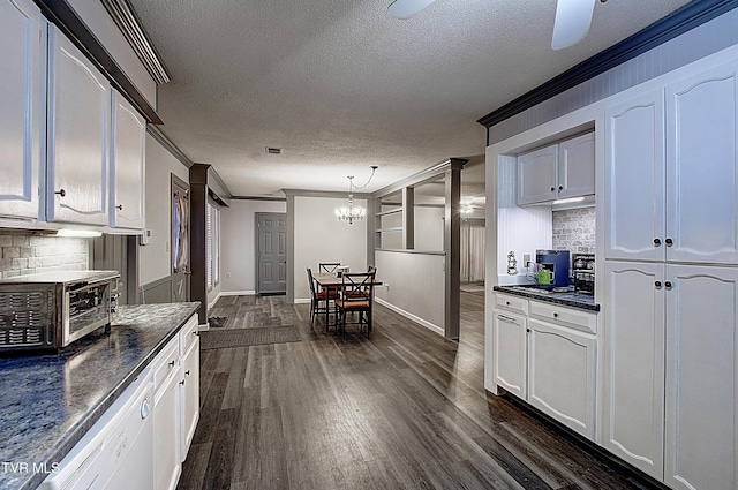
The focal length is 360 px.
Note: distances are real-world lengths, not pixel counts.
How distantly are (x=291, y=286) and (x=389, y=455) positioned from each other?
5.66 meters

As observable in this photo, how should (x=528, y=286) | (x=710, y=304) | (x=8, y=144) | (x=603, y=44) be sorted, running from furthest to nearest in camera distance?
(x=528, y=286), (x=603, y=44), (x=710, y=304), (x=8, y=144)

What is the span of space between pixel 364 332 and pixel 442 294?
1.25 m

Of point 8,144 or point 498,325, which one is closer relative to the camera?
point 8,144

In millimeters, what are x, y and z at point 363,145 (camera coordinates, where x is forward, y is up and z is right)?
(4156, 1134, -59)

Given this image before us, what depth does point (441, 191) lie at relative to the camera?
26.0ft

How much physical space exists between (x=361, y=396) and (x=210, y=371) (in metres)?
1.63

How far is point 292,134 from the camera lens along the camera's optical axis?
3.71 metres

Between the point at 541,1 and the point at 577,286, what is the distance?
1.89 metres

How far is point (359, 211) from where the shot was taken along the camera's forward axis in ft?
23.0

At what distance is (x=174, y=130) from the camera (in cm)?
364

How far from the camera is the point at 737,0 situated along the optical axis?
164cm

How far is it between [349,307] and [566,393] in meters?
3.16

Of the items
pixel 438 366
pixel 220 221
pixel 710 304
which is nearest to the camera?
pixel 710 304

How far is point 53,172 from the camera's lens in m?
1.29

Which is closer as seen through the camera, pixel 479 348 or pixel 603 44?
pixel 603 44

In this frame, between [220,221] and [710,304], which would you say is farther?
[220,221]

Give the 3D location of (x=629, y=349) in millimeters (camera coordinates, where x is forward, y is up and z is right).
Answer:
(2025, -585, 1450)

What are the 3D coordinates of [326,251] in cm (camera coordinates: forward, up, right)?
(782, -15, -91)

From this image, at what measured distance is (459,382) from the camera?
11.2 ft

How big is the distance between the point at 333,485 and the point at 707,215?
231cm

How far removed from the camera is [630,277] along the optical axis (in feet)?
6.68

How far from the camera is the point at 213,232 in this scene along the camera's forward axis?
7.57 meters
